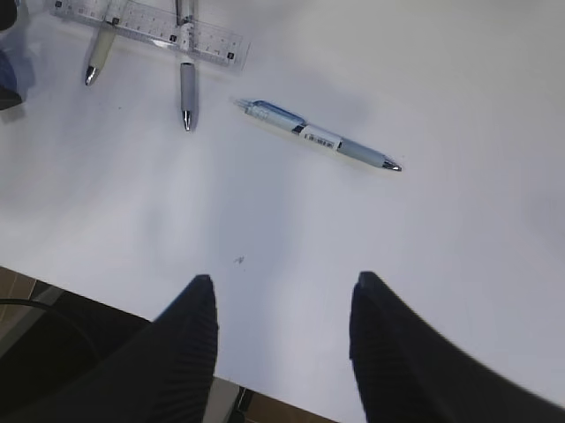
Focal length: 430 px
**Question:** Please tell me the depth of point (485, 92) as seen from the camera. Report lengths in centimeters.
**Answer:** 36.4

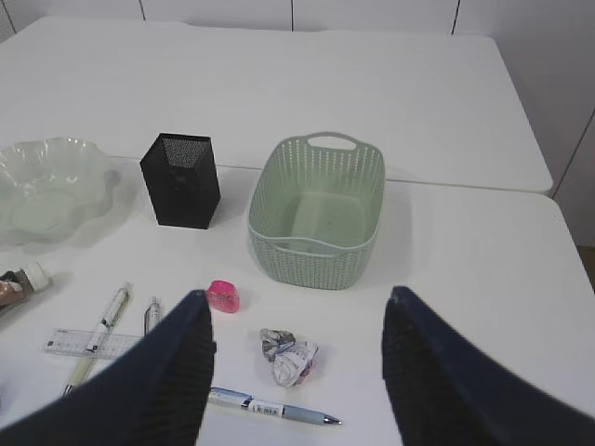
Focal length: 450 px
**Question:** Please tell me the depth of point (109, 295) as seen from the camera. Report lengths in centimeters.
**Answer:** 55.3

